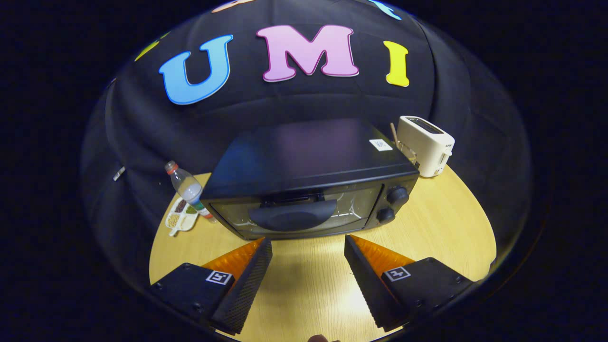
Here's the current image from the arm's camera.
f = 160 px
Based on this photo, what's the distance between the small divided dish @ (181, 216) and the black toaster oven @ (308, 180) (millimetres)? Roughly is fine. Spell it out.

Four hundred ninety-four millimetres

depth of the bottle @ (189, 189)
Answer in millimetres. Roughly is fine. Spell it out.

Two hundred thirty-five millimetres

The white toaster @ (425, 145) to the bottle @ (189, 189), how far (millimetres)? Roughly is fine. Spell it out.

Six hundred fourteen millimetres

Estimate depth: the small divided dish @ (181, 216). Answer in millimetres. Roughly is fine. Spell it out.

Three hundred seventy-eight millimetres

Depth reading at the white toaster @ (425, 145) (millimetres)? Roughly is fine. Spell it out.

Three hundred sixty-five millimetres

